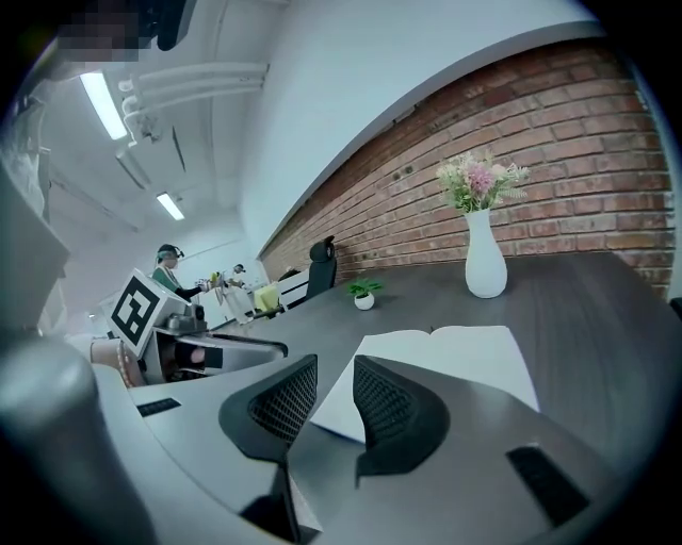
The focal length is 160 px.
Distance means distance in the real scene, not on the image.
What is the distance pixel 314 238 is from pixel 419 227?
3.385ft

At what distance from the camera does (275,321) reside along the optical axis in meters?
0.697

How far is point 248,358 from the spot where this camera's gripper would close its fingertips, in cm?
8.6

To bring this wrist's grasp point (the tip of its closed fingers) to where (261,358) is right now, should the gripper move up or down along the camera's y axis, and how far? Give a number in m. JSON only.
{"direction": "down", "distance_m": 0.025}

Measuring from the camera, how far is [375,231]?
92.0 centimetres

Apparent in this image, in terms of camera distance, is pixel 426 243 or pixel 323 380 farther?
pixel 426 243

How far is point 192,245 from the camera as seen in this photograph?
11.391 ft

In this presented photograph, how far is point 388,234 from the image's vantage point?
33.84 inches

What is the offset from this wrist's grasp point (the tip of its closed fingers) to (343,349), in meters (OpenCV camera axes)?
(0.020, 0.112, 0.248)

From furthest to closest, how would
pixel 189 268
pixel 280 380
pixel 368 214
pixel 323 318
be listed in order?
pixel 189 268
pixel 368 214
pixel 323 318
pixel 280 380

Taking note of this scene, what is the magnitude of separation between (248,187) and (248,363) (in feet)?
10.022

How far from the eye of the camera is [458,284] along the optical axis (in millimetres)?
426

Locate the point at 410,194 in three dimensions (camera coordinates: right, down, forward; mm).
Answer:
(339, -392, 664)

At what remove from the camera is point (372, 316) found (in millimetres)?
456

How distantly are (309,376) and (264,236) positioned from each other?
279.4 centimetres

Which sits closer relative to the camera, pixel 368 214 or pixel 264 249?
pixel 368 214

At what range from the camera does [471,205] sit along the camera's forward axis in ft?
0.856

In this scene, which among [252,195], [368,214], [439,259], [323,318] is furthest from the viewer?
[252,195]

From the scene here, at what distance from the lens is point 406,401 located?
60 millimetres

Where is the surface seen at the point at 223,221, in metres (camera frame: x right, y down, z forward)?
(-3.260, -1.611, 3.896)

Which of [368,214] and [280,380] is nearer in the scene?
[280,380]

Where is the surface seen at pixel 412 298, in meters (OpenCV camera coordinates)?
(0.230, 0.062, 0.466)

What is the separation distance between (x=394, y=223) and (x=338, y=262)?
2.128 feet

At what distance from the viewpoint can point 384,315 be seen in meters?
0.437

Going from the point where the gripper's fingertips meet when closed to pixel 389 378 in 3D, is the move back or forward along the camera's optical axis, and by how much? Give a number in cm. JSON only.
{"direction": "back", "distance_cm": 3.3}

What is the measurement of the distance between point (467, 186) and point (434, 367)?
0.327 metres

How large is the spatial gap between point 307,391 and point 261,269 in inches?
194.74
